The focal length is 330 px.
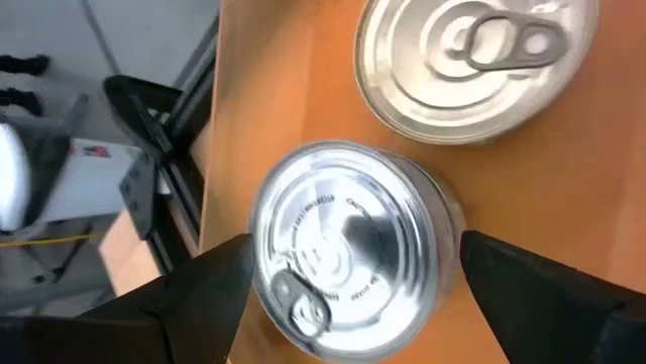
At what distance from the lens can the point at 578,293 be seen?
0.206 feet

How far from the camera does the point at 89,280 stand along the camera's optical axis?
1.778m

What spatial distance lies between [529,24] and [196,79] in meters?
0.220

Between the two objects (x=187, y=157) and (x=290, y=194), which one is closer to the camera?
(x=290, y=194)

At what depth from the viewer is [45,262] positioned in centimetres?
200.8

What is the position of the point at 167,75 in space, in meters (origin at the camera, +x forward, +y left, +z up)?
(1.571, 0.768, 0.533)

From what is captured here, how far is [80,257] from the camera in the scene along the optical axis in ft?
6.204

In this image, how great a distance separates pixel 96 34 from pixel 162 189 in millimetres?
2228

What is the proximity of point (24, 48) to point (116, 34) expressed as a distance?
4.393 feet

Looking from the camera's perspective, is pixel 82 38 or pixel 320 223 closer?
pixel 320 223

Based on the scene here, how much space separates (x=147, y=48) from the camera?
5.395 ft

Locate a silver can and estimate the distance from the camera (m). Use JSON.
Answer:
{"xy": [347, 248], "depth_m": 0.117}

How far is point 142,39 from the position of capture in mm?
1663

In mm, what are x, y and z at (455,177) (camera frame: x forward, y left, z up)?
(164, -65, 4)

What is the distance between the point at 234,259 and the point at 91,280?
7.100ft

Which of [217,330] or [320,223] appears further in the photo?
[320,223]

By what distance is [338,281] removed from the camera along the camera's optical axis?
0.118 meters

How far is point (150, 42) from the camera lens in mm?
1628
